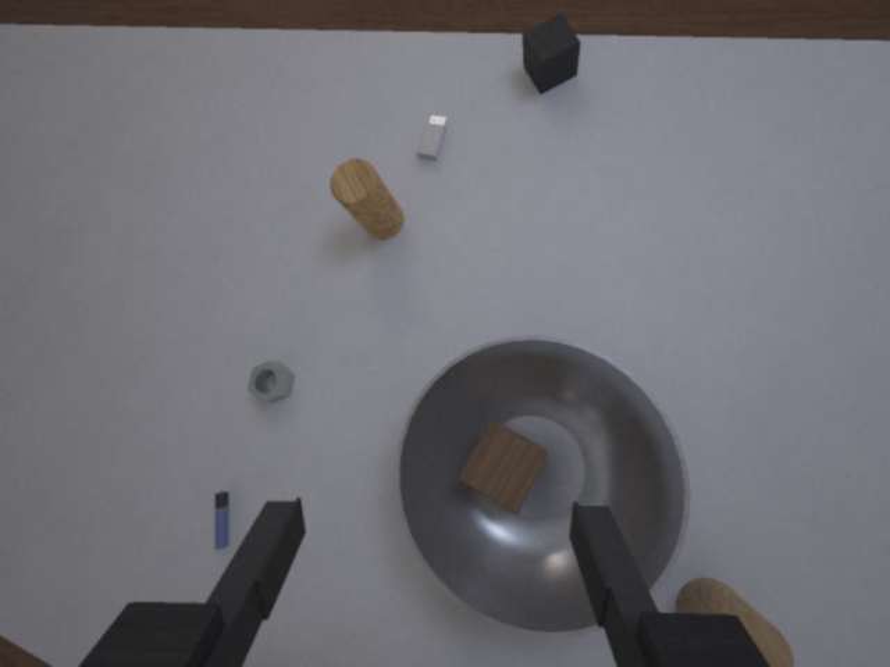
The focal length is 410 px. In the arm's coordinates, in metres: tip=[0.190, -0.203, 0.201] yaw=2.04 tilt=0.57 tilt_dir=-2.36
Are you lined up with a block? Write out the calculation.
Block: at (504, 466)
Going straight down, the gripper lands at: (494, 459)
Gap right in the picture ≈ 0.006 m
Gap up in the picture ≈ -0.004 m
Picture right, in the arm's axes = (cos(yaw), sin(yaw)) = (cos(2.04), sin(2.04)) = (-0.452, 0.892)
Picture up, in the arm's axes = (-sin(yaw), cos(yaw)) = (-0.892, -0.452)
Move = gap right × picture right + gap up × picture up = 0.006 × (-0.452, 0.892) + (-0.004) × (-0.892, -0.452) = (0.001, 0.007) m
New position = tip + move = (0.190, -0.203) + (0.001, 0.007) = (0.191, -0.196) m
Length of the move = √(0.001² + 0.007²) = 0.007 m
Lined up (within 0.02 m)? 0.007 < 0.02, so yes
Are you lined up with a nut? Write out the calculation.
Nut: at (263, 378)
Going straight down, the gripper lands at: (494, 459)
Gap right in the picture ≈ -0.208 m
Gap up in the picture ≈ 0.058 m
Picture right, in the arm's axes = (cos(yaw), sin(yaw)) = (cos(2.04), sin(2.04)) = (-0.452, 0.892)
Picture up, in the arm's axes = (-sin(yaw), cos(yaw)) = (-0.892, -0.452)
Move = gap right × picture right + gap up × picture up = -0.208 × (-0.452, 0.892) + 0.058 × (-0.892, -0.452) = (0.042, -0.212) m
New position = tip + move = (0.190, -0.203) + (0.042, -0.212) = (0.232, -0.415) m
Length of the move = √(0.042² + (-0.212)²) = 0.216 m
Lined up (within 0.02 m)? 0.216 ≥ 0.02, so no
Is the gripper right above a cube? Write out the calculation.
Cube: at (551, 53)
Going straight down, the gripper lands at: (494, 459)
Gap right in the picture ≈ 0.050 m
Gap up in the picture ≈ 0.315 m
Picture right, in the arm's axes = (cos(yaw), sin(yaw)) = (cos(2.04), sin(2.04)) = (-0.452, 0.892)
Picture up, in the arm's axes = (-sin(yaw), cos(yaw)) = (-0.892, -0.452)
Move = gap right × picture right + gap up × picture up = 0.050 × (-0.452, 0.892) + 0.315 × (-0.892, -0.452) = (-0.304, -0.098) m
New position = tip + move = (0.190, -0.203) + (-0.304, -0.098) = (-0.114, -0.301) m
Length of the move = √((-0.304)² + (-0.098)²) = 0.319 m
Lined up (within 0.02 m)? 0.319 ≥ 0.02, so no
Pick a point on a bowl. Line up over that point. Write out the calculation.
Bowl: at (583, 464)
Going straight down, the gripper lands at: (494, 459)
Gap right in the picture ≈ 0.059 m
Gap up in the picture ≈ -0.006 m
Picture right, in the arm's axes = (cos(yaw), sin(yaw)) = (cos(2.04), sin(2.04)) = (-0.452, 0.892)
Picture up, in the arm's axes = (-sin(yaw), cos(yaw)) = (-0.892, -0.452)
Move = gap right × picture right + gap up × picture up = 0.059 × (-0.452, 0.892) + (-0.006) × (-0.892, -0.452) = (-0.021, 0.055) m
New position = tip + move = (0.190, -0.203) + (-0.021, 0.055) = (0.169, -0.148) m
Length of the move = √((-0.021)² + 0.055²) = 0.059 m
Lined up before the move (within 0.02 m)? 0.059 ≥ 0.02, so no
